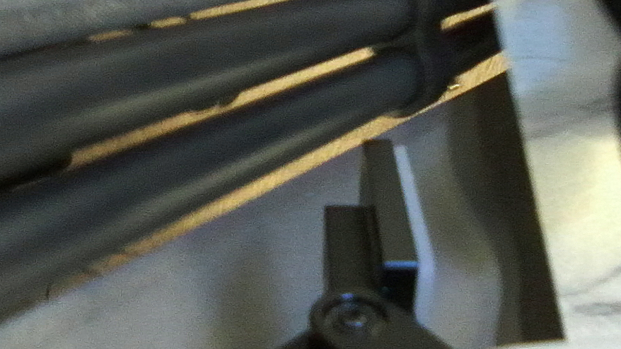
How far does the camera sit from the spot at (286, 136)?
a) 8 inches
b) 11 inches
a
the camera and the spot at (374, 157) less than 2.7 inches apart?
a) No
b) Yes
a
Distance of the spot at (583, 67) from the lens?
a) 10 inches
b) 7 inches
a
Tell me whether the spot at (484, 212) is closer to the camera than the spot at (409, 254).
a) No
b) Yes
a
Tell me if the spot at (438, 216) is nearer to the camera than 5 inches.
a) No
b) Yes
a
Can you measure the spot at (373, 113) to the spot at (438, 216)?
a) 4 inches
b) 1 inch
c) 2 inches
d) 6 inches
c
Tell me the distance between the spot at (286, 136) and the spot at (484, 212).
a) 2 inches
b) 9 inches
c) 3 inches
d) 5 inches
d
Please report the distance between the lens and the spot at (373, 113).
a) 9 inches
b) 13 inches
a
